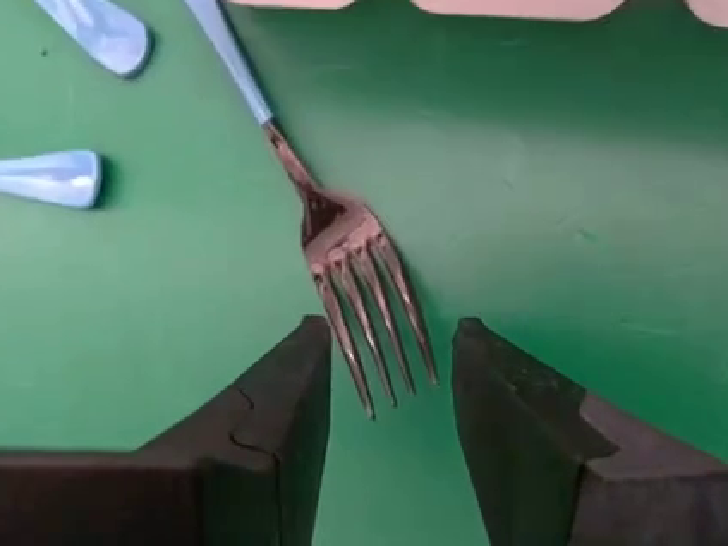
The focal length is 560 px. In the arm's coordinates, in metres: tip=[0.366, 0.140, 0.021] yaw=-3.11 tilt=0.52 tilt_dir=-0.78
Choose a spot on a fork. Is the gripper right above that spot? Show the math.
Fork: at (349, 251)
Going straight down, the gripper lands at: (421, 318)
Gap right in the image ≈ -0.018 m
Gap up in the image ≈ 0.017 m
Image right, in the arm's axes = (cos(yaw), sin(yaw)) = (cos(-3.11), sin(-3.11)) = (-1.000, -0.032)
Image up, in the arm's axes = (-sin(yaw), cos(yaw)) = (0.032, -1.000)
Move = gap right × image right + gap up × image up = -0.018 × (-1.000, -0.032) + 0.017 × (0.032, -1.000) = (0.019, -0.016) m
New position = tip + move = (0.366, 0.140) + (0.019, -0.016) = (0.385, 0.124) m
Length of the move = √(0.019² + (-0.016)²) = 0.025 m
Lined up (within 0.02 m)? 0.025 ≥ 0.02, so no
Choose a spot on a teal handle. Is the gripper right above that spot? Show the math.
Teal handle: at (55, 177)
Going straight down, the gripper lands at: (421, 318)
Gap right in the image ≈ -0.114 m
Gap up in the image ≈ 0.038 m
Image right, in the arm's axes = (cos(yaw), sin(yaw)) = (cos(-3.11), sin(-3.11)) = (-1.000, -0.032)
Image up, in the arm's axes = (-sin(yaw), cos(yaw)) = (0.032, -1.000)
Move = gap right × image right + gap up × image up = -0.114 × (-1.000, -0.032) + 0.038 × (0.032, -1.000) = (0.115, -0.034) m
New position = tip + move = (0.366, 0.140) + (0.115, -0.034) = (0.481, 0.106) m
Length of the move = √(0.115² + (-0.034)²) = 0.120 m
Lined up (within 0.02 m)? 0.120 ≥ 0.02, so no
